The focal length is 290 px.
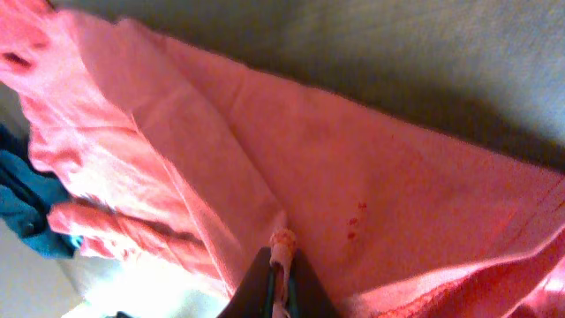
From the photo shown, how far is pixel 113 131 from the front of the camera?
33.6 cm

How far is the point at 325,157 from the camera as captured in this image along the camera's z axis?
184 mm

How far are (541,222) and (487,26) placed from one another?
0.297 ft

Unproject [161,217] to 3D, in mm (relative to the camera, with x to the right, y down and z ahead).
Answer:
(-150, 76, 364)

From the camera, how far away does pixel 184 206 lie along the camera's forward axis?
0.32 m

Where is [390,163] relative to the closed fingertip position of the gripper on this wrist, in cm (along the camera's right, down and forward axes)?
(6.3, -3.2, 6.6)

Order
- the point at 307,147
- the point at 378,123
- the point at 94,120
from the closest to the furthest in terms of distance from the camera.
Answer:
the point at 378,123 → the point at 307,147 → the point at 94,120

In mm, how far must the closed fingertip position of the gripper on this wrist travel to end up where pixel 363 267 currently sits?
94

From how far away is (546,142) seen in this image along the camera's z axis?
128 mm

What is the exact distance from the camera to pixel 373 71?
0.16 m

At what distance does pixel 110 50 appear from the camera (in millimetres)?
247

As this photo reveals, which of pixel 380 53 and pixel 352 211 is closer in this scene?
pixel 380 53

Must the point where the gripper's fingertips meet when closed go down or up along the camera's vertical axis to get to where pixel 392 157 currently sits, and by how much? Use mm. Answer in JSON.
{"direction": "up", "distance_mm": 35}

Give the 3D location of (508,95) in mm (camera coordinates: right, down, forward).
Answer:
(104, -28, 129)

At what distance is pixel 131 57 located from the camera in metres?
0.24

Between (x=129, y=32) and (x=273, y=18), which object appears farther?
(x=129, y=32)

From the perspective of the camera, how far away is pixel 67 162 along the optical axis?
439 mm

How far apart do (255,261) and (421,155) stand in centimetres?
11.3

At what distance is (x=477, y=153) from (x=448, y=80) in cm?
3.8

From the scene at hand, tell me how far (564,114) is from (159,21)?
260 millimetres

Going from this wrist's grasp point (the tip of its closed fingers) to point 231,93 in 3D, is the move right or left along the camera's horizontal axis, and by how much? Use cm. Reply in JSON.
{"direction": "left", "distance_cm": 3.6}

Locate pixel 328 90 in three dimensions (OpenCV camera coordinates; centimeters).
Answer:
(3.0, -4.2, 17.6)

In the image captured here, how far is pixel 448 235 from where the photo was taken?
0.15m

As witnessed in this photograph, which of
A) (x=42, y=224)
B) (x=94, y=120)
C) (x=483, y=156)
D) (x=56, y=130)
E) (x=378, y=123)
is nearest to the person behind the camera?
(x=483, y=156)

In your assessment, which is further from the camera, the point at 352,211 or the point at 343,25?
the point at 352,211

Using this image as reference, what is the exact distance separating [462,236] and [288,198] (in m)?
0.10

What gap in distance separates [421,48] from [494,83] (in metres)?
0.04
